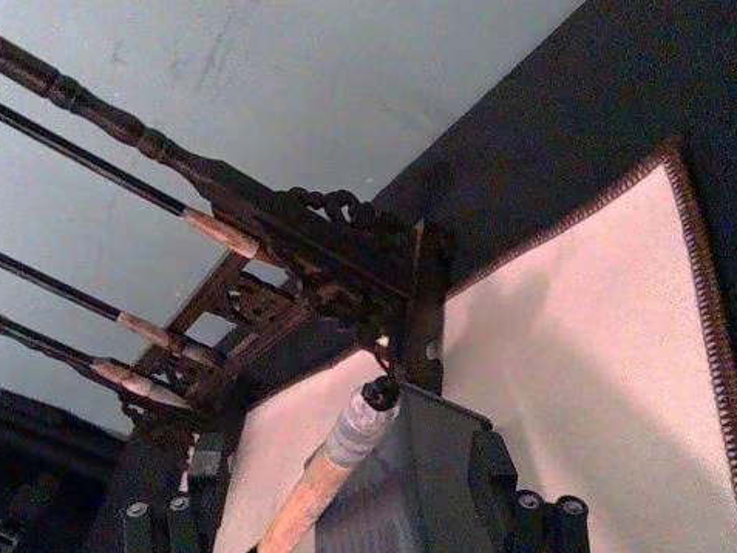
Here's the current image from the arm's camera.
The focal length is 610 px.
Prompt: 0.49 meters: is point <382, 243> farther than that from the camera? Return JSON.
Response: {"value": false}

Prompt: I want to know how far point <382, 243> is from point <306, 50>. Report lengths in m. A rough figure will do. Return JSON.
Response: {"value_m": 0.16}

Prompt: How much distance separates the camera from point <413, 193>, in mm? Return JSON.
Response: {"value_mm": 425}

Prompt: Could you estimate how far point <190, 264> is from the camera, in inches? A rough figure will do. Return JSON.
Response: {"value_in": 24}

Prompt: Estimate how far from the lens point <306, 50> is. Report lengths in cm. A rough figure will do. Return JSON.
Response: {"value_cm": 39}

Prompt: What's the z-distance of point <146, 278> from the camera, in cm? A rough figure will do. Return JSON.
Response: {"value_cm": 65}

